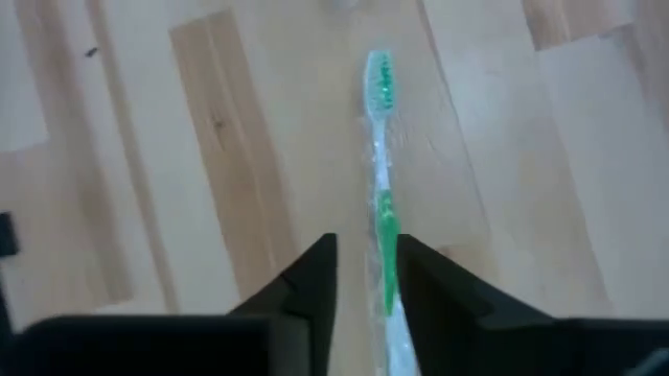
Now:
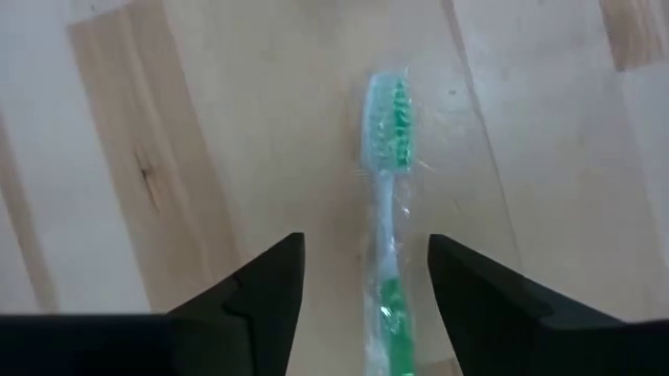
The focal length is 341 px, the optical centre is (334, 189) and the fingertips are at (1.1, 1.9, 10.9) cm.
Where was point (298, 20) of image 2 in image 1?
[320, 19]
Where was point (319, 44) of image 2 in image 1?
[333, 34]
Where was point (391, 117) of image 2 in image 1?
[380, 77]
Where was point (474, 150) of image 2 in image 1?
[440, 105]
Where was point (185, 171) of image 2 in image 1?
[245, 125]
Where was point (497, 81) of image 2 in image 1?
[456, 58]
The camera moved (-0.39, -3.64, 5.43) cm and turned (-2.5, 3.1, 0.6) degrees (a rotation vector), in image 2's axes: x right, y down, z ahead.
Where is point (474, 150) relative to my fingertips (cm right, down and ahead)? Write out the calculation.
In image 1: (440, 105)
Lens distortion: small
Without the rotation = (440, 105) rotated by (2.5, -3.1, -0.6) degrees = (420, 89)
Shift in y = 89 - 150 = -61 px
Pixels from centre = 89 - 189 = -100 px
Depth = (focal length * move down - pixels from centre * move ahead) / shift = (341 * (-3.64) - (-100) * 5.43) / (-61) = (-1241.24 - (-543)) / (-61) = -698.24 / (-61) = 11.4 cm
Right of the camera = (x - centre x) * depth / focal length = (474 - 334) * 11.4 / 341 = 4.7 cm
Down from the camera = (y - centre y) * depth / focal length = (150 - 189) * 11.4 / 341 = -1.3 cm
Offset = (right, down, depth) - fingertips = (4.7, -1.3, 11.4) - (1.1, 1.9, 10.9) = (3.6, -3.2, 0.5) cm
If I closed now, would that point be between the fingertips? no
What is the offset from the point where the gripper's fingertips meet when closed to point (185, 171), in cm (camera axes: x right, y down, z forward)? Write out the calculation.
In image 1: (245, 125)
Lens distortion: small
Without the rotation = (245, 125) rotated by (2.5, -3.1, -0.6) degrees = (223, 109)
Shift in y = 109 - 171 = -62 px
Pixels from centre = 109 - 189 = -80 px
Depth = (focal length * move down - pixels from centre * move ahead) / shift = (341 * (-3.64) - (-80) * 5.43) / (-62) = (-1241.24 - (-434.4)) / (-62) = -806.84 / (-62) = 13.0 cm
Right of the camera = (x - centre x) * depth / focal length = (185 - 334) * 13.0 / 341 = -5.7 cm
Down from the camera = (y - centre y) * depth / focal length = (171 - 189) * 13.0 / 341 = -0.7 cm
Offset = (right, down, depth) - fingertips = (-5.7, -0.7, 13.0) - (1.1, 1.9, 10.9) = (-6.8, -2.6, 2.1) cm
If I closed now, would that point be between the fingertips? no
